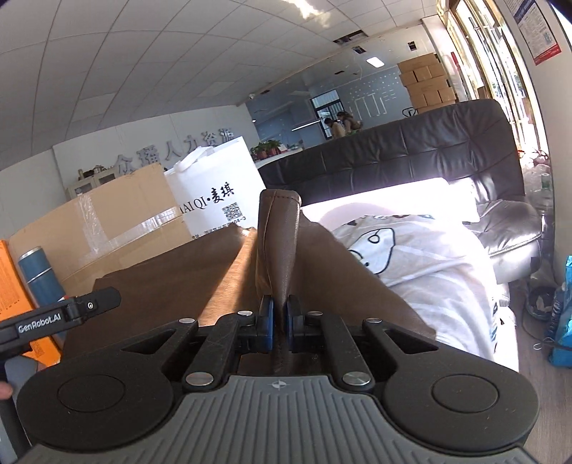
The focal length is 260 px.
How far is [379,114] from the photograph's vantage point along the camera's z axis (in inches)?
190.44

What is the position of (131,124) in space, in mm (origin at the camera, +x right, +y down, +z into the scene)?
(-2496, -1949, 3810)

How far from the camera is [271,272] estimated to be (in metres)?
0.118

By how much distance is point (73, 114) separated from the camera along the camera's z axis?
2420 millimetres

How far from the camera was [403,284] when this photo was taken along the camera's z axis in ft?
0.697

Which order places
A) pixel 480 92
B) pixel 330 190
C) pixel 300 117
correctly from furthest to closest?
1. pixel 300 117
2. pixel 480 92
3. pixel 330 190

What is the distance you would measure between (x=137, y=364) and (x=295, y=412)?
1.66 inches

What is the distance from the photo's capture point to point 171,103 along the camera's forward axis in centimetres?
396.4

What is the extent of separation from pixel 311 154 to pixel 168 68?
253.4cm

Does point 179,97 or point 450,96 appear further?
point 179,97

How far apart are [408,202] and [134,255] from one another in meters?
0.598

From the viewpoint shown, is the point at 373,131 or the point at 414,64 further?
the point at 414,64

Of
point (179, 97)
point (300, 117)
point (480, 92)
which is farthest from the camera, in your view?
point (300, 117)

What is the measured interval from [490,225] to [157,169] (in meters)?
1.133

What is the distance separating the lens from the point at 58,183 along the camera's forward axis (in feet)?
9.541

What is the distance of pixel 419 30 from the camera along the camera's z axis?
317.8 centimetres

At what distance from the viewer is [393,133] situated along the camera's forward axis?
4.177 ft

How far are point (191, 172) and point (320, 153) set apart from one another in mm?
1177

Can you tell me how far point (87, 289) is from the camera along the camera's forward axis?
1.368 ft

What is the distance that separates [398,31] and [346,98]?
6.691 feet

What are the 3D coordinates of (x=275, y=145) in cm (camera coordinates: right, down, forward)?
(-1.8, -146.8, 407.2)

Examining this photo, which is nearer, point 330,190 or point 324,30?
point 330,190

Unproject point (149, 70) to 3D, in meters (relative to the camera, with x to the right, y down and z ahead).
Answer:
(-1.568, -2.067, 2.551)
